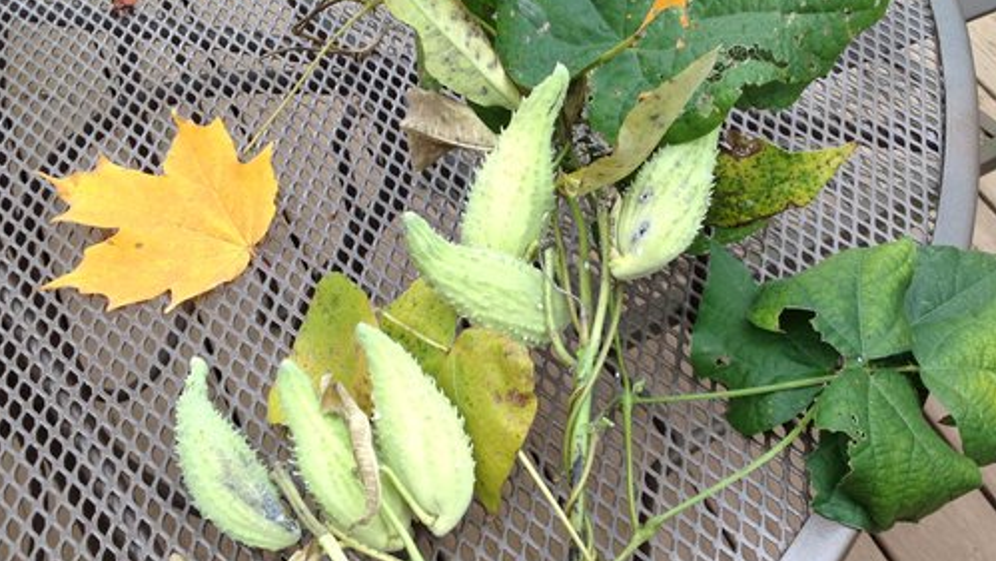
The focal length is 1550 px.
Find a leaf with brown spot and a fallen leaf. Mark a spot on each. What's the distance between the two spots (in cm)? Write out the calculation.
Leaf with brown spot: pixel (492, 404), depth ≈ 65.4 cm
Fallen leaf: pixel (170, 218), depth ≈ 74.8 cm
Gap across the image ≈ 18.0 cm
Depth gap = 74.8 - 65.4 = 9.4 cm
Straight-line distance = sqrt(gap across the image^2 + depth gap^2) = sqrt(18.0^2 + 9.4^2) = 20.3 cm
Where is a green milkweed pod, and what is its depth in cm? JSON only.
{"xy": [418, 432], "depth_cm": 63.4}
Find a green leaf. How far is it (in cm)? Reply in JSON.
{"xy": [751, 36], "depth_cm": 70.0}
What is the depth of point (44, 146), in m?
0.78
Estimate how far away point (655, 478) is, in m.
0.69
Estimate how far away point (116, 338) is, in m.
0.73
